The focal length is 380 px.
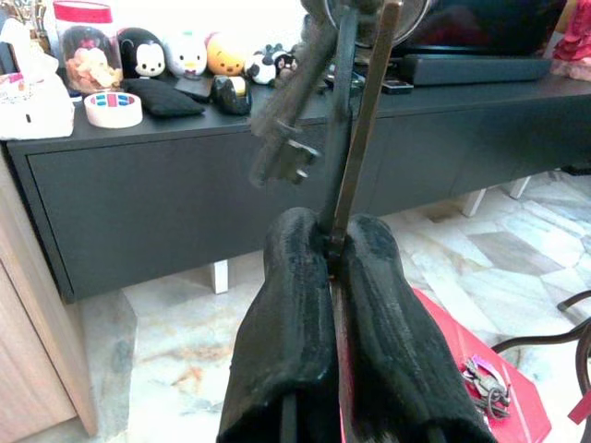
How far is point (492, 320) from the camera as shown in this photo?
44.55 inches

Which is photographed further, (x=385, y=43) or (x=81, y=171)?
(x=81, y=171)

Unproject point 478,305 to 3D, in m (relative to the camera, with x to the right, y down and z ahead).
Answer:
(0.562, 0.273, 1.179)

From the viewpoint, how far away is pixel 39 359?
0.579m

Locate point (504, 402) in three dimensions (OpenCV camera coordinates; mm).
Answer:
(234, 212, 429)

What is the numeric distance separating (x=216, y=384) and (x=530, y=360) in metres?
0.845

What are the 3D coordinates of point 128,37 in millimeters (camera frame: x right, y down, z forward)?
(-381, -403, 833)

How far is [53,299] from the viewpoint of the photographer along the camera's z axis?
2.099 ft

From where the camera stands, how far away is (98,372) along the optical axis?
855 mm

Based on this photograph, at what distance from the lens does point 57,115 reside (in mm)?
564

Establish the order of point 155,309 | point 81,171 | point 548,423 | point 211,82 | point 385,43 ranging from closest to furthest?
1. point 385,43
2. point 548,423
3. point 81,171
4. point 211,82
5. point 155,309

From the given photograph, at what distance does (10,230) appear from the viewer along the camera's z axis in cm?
48.6

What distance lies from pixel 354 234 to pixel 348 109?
1.07 inches

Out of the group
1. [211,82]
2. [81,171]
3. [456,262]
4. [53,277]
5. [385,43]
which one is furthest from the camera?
[456,262]

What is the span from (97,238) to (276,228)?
2.321 feet

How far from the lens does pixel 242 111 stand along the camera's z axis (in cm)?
75.9

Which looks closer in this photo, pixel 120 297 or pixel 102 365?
pixel 102 365

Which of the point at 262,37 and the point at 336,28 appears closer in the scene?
the point at 336,28

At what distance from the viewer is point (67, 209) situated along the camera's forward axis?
0.634 m

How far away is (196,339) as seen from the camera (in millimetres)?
959

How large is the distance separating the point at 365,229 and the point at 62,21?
0.824 m

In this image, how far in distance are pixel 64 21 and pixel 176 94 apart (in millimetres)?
224
